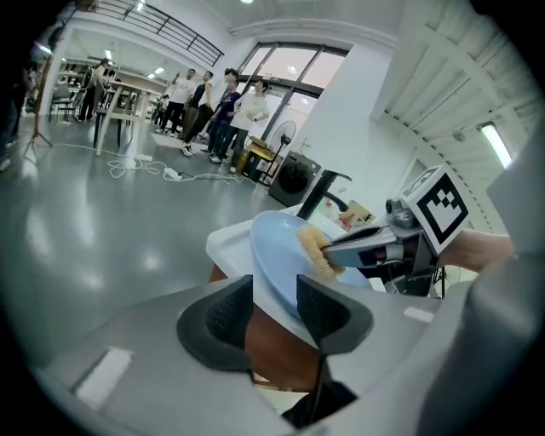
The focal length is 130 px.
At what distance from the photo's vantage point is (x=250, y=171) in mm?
2346

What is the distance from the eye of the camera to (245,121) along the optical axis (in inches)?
69.93

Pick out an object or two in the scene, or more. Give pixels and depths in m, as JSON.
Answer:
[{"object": "sponge", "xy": [314, 251], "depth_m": 0.165}]

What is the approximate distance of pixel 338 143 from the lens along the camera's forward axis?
2187mm

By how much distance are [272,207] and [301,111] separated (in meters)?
2.571

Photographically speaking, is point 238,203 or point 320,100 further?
point 320,100

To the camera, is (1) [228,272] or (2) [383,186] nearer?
(1) [228,272]

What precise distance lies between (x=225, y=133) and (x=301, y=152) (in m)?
1.547

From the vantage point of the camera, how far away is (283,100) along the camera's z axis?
2.620m

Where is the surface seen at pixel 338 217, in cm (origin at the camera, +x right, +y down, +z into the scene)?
(115.3, 3.2, 218.2)

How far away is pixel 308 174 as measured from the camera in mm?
1867

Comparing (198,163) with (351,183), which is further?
(351,183)

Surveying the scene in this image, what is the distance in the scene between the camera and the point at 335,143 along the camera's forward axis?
221.0 centimetres

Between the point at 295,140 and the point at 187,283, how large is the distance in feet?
9.557

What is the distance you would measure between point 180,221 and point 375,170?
9.799 ft

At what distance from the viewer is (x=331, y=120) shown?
212.6cm

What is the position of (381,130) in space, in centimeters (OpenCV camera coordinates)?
(204.4, -163.7, 177.2)

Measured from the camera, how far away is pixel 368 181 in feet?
6.918
